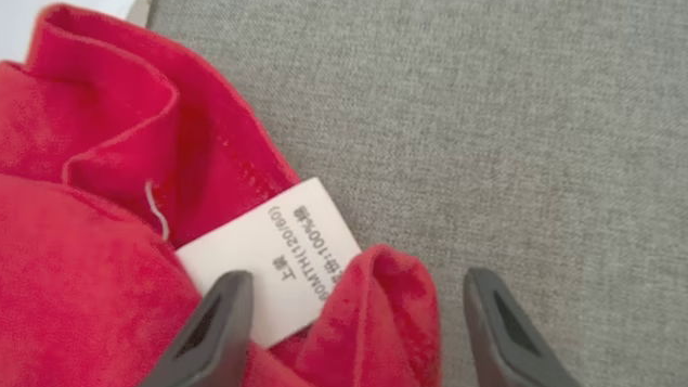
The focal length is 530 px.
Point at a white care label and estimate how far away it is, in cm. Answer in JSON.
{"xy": [274, 256], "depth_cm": 10.1}
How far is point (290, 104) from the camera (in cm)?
13.7
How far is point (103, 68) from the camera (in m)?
0.105
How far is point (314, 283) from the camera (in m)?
0.101
